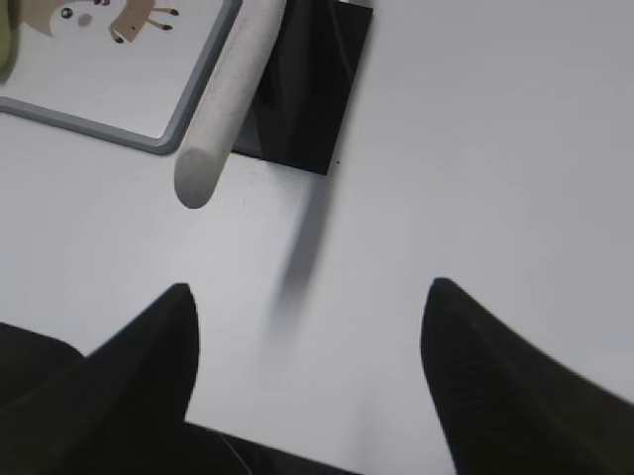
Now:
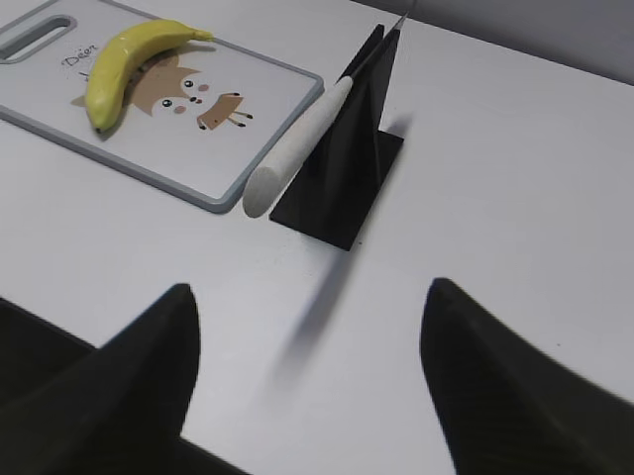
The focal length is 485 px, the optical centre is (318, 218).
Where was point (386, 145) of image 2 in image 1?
[352, 28]
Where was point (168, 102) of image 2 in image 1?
[68, 11]
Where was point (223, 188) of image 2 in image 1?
[162, 125]
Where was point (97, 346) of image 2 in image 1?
[66, 342]
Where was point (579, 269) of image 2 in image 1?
[591, 147]
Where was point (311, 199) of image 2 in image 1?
[270, 129]
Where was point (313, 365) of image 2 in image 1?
[307, 319]
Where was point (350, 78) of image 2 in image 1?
out of view
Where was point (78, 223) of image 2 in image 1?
[2, 198]
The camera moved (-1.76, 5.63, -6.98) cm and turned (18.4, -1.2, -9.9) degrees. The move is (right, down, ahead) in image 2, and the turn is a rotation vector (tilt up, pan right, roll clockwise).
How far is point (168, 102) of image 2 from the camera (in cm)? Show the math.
In image 1: (68, 11)
Lens distortion: small
Corrected for the turn = (68, 11) rotated by (-18.4, 1.2, 9.9) degrees = (125, 144)
Parallax in x = 125 − 168 = -43 px
Pixels from centre = 125 − 318 = -193 px
Depth = (focal length × move right − pixels from centre × move ahead) ÷ parallax = (485 × (-1.76) − (-193) × (-6.98)) ÷ (-43) = (-853.6 − 1347.14) ÷ (-43) = -2200.74 ÷ (-43) = 51.2 cm
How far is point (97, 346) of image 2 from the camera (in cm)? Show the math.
In image 1: (66, 342)
Lens distortion: small
Corrected for the turn = (66, 342) rotated by (-18.4, 1.2, 9.9) degrees = (13, 472)
Parallax in y = 472 − 346 = 126 px
Pixels from centre = 472 − 218 = 254 px
Depth = (focal length × move down − pixels from centre × move ahead) ÷ parallax = (485 × 5.63 − 254 × (-6.98)) ÷ 126 = (2730.55 − (-1772.92)) ÷ 126 = 4503.47 ÷ 126 = 35.7 cm
